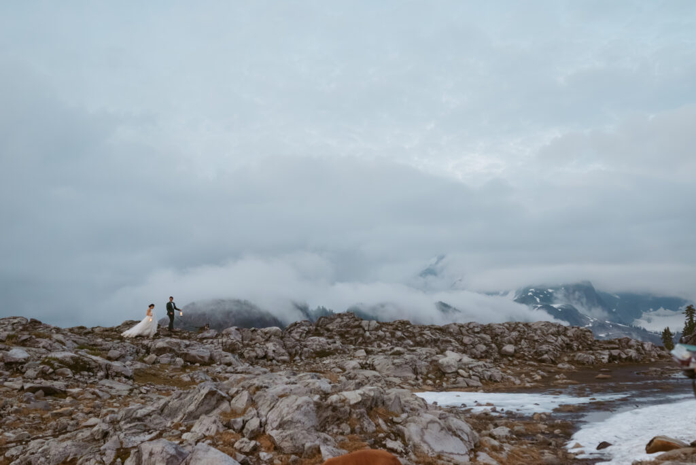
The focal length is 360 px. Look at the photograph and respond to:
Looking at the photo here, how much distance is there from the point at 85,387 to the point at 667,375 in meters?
41.7

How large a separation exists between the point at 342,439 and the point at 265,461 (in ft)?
8.24

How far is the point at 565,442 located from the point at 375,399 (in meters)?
7.38

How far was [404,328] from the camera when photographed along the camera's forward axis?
140ft

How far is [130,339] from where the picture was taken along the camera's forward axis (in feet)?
93.9

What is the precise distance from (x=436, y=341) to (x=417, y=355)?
26.8 feet

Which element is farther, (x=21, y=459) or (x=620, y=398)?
(x=620, y=398)

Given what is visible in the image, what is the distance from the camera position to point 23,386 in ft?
49.0

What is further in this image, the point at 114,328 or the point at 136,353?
the point at 114,328

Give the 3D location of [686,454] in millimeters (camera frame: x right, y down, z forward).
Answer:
(9155, 6008, 9625)

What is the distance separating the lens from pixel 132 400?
16.0 metres

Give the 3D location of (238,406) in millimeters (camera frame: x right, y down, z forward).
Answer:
(-3889, 6176, 12594)

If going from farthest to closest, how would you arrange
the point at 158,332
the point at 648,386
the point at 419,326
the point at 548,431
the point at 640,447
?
1. the point at 419,326
2. the point at 158,332
3. the point at 648,386
4. the point at 548,431
5. the point at 640,447

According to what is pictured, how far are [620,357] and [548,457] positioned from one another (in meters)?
37.6

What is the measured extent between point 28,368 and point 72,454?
1067 cm

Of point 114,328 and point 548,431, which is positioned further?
point 114,328

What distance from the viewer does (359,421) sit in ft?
39.9

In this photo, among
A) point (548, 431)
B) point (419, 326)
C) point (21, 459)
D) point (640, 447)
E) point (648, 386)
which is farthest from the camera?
point (419, 326)

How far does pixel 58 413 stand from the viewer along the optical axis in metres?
13.0

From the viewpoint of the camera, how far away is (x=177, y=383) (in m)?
20.6

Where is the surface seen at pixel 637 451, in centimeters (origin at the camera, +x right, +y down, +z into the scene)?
(933, 707, 1147)

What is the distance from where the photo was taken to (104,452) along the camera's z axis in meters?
9.66

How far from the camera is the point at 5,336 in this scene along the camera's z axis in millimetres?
21812
